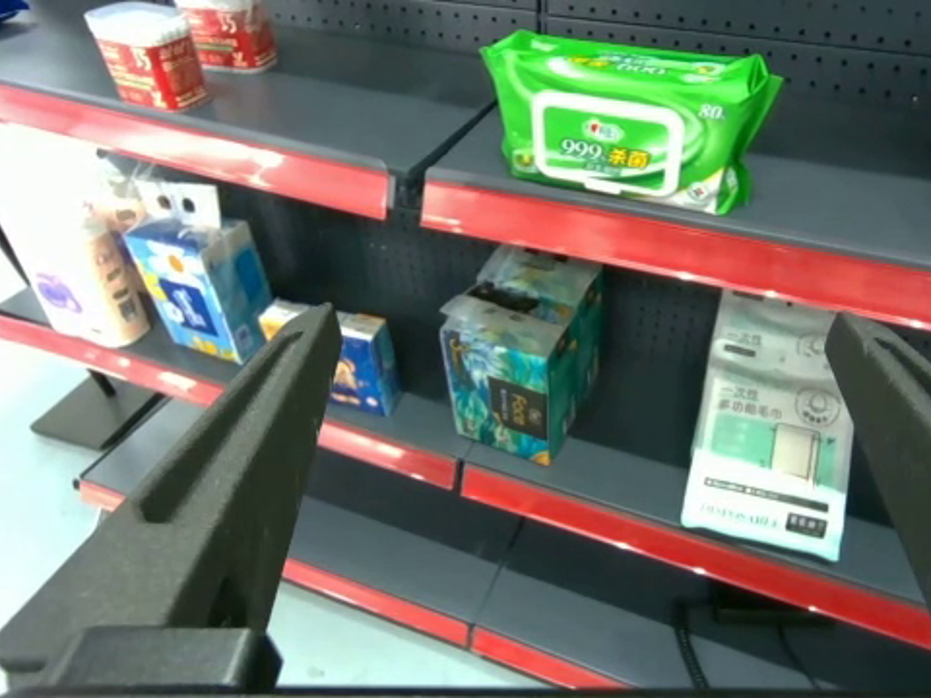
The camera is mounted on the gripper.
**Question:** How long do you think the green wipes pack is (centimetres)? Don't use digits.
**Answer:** nineteen centimetres

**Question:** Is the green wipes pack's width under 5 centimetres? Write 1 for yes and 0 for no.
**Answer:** 0

